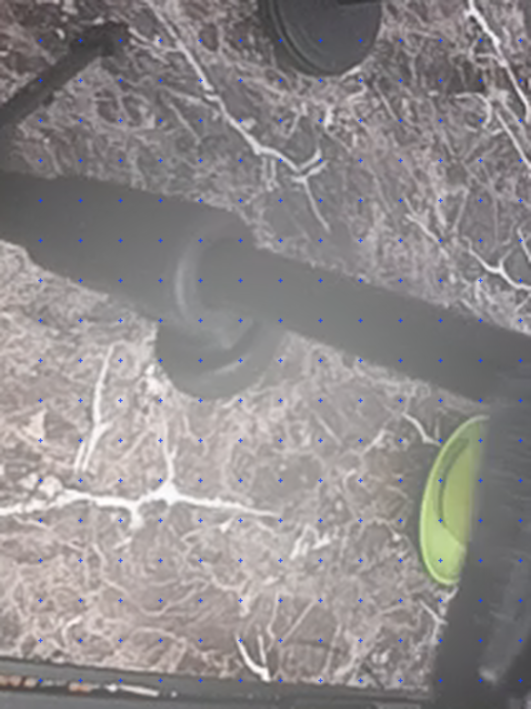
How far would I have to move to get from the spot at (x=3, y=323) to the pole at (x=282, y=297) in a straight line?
Approximately 33 centimetres
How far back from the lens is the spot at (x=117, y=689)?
Approximately 51 centimetres
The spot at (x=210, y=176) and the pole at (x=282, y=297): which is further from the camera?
The spot at (x=210, y=176)
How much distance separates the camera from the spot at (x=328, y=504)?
Approximately 64 centimetres
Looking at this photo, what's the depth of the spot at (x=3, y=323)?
Approximately 43 centimetres
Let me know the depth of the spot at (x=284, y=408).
Approximately 59 centimetres
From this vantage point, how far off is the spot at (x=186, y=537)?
Approximately 54 centimetres
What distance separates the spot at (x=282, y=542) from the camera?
Approximately 60 centimetres
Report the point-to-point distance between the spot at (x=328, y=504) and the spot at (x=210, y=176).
Approximately 26 centimetres
